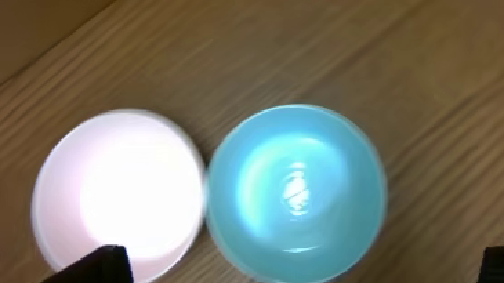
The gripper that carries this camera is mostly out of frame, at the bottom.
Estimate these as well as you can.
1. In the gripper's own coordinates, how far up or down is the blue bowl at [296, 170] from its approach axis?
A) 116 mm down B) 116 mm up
A)
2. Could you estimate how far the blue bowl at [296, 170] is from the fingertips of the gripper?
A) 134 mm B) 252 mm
B)
